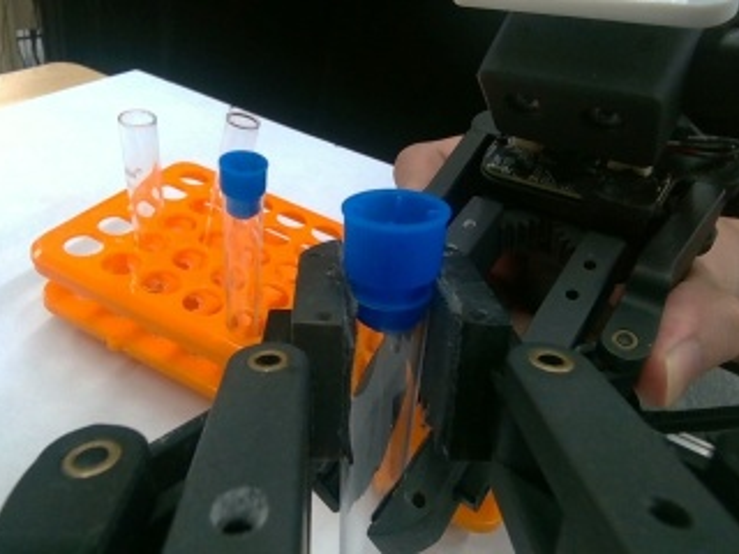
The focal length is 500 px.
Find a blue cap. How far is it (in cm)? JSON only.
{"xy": [386, 285], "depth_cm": 8.9}
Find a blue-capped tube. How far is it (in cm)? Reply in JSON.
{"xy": [243, 165], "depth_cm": 16.6}
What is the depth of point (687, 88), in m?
0.11
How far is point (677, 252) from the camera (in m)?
0.12
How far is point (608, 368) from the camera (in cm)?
11.0
